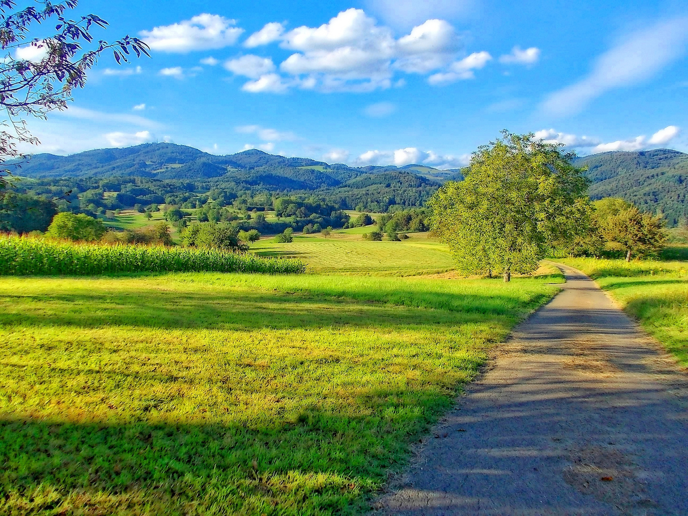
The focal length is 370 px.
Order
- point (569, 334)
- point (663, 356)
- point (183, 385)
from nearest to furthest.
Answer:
1. point (183, 385)
2. point (663, 356)
3. point (569, 334)

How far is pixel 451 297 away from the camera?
14.6 meters

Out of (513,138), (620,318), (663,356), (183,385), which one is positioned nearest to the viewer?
(183,385)

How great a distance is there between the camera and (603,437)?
14.3 ft

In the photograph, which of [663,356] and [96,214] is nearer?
[663,356]

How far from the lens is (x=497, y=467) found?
3699 mm

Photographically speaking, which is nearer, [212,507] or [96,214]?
[212,507]

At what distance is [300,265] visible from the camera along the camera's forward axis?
30156 millimetres

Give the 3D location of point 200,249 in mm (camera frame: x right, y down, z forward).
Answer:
(-10629, -657, 27531)

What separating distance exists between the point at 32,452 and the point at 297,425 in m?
2.44

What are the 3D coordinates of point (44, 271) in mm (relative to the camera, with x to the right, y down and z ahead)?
(-16328, 717, 20219)

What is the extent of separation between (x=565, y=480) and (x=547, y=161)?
2800 centimetres

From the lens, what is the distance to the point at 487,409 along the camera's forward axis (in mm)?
5086

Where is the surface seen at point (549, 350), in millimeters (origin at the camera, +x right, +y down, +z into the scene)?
(4630, 2092, 8344)

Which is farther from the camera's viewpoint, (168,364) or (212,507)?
(168,364)

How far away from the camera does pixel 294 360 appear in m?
6.47

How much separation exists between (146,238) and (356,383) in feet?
197

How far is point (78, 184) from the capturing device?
77375 millimetres

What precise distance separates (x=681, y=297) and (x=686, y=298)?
166 millimetres

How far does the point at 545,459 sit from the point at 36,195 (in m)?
9.68

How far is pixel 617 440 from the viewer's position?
4.28 metres

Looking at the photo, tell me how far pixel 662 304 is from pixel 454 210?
1527cm

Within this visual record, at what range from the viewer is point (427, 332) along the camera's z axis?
9.27m
